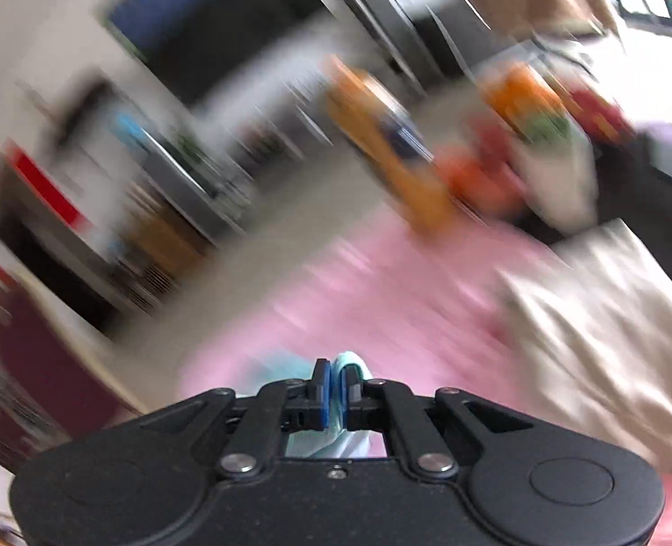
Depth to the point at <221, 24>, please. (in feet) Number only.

5.5

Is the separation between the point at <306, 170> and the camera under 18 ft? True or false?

true

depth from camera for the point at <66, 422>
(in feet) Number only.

1.9

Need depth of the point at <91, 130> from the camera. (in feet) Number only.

6.1

